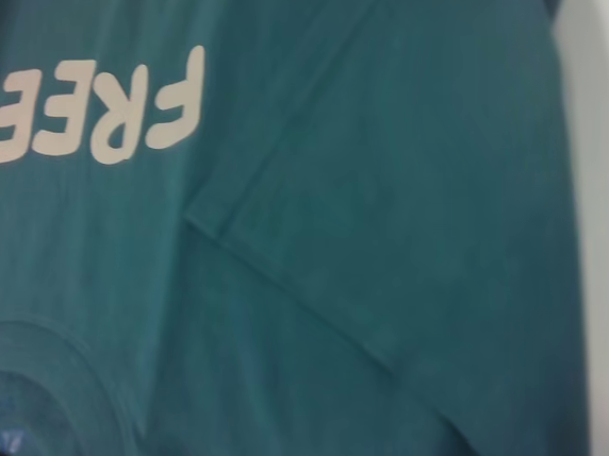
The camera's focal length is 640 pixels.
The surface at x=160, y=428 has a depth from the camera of 25.8 cm.
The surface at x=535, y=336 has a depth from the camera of 20.2 cm.
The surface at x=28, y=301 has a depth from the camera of 31.2 cm.
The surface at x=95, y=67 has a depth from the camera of 33.6 cm.
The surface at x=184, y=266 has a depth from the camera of 27.4 cm.
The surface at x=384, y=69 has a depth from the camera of 25.2 cm.
